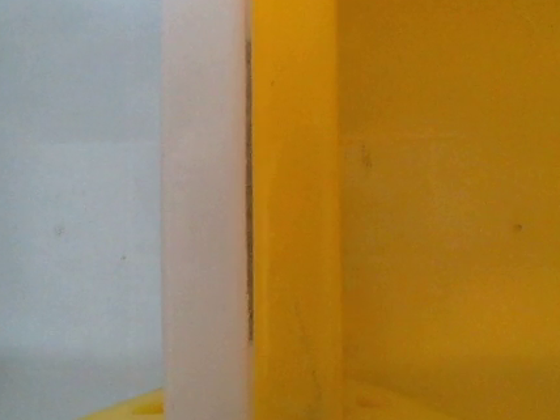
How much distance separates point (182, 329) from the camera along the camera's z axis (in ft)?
0.199

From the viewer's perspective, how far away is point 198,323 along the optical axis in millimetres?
61

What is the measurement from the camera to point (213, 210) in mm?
61

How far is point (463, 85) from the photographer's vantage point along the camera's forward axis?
12.6 centimetres

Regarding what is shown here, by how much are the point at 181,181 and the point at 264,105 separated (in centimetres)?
1.4

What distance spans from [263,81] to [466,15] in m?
0.087

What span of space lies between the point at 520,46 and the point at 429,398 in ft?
0.288

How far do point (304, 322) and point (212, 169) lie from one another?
0.021 m

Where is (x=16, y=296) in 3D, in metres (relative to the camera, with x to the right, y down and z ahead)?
(-0.073, 0.024, 0.137)

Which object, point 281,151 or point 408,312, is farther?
point 408,312

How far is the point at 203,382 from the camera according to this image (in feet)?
0.197

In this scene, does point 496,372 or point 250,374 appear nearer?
point 250,374

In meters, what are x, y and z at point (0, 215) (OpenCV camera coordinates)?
(-0.078, 0.001, 0.138)

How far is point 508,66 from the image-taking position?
126mm

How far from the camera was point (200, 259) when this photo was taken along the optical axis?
0.061 metres

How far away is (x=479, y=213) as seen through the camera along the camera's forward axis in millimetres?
125

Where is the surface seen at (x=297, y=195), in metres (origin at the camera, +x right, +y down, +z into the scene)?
(0.002, -0.002, 0.061)

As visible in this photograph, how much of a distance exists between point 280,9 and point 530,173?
0.088 metres

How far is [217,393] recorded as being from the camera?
2.36 inches

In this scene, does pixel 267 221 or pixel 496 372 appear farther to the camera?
pixel 496 372
